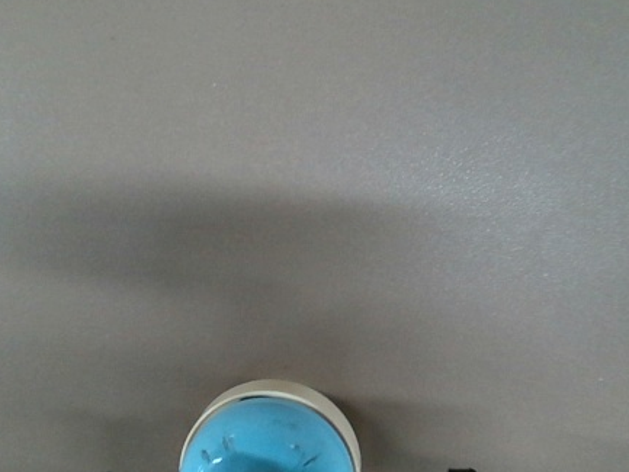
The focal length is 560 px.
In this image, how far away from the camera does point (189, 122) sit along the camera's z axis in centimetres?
19.8

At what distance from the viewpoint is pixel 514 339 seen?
0.625ft

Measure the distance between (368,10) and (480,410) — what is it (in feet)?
0.464

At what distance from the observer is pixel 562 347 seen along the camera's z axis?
189 mm

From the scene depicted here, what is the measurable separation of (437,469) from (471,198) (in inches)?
3.79

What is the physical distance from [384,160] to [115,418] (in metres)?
0.135

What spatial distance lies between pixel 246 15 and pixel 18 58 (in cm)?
8.3

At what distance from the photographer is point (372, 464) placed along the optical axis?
0.643ft

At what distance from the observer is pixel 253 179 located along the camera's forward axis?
7.74 inches

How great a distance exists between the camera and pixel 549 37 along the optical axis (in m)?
0.187

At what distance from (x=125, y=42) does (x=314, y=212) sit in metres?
0.088

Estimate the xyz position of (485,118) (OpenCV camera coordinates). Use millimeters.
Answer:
(57, -39, 190)

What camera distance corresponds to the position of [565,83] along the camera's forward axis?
18.7 centimetres

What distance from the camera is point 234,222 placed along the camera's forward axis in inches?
7.78

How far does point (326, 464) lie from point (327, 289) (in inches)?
2.28

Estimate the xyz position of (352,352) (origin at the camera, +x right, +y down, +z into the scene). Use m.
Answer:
(0.013, 0.041, 0.195)

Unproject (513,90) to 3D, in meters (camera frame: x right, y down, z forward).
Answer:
(0.066, -0.048, 0.189)

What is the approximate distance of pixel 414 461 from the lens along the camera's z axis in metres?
0.195
